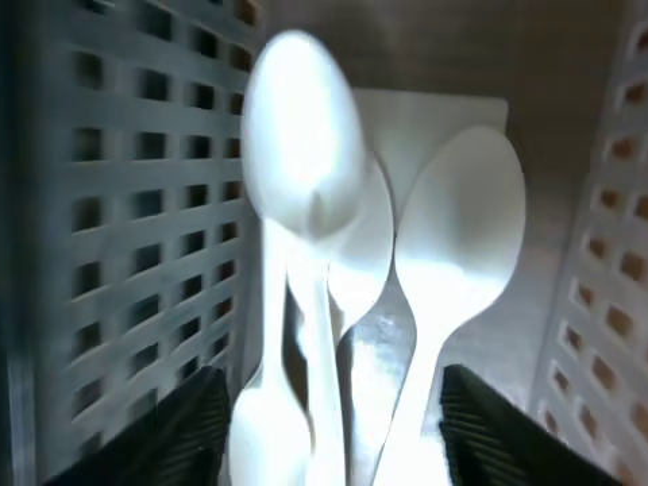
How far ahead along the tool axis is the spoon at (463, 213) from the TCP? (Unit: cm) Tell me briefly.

About 5.5 cm, forward only.

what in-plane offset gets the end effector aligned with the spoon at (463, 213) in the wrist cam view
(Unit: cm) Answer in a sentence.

I'd say 4.2 cm right and 2.3 cm up.

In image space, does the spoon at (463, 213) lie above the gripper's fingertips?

Yes.

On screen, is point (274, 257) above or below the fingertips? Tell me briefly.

Point (274, 257) appears above the fingertips in the picture.

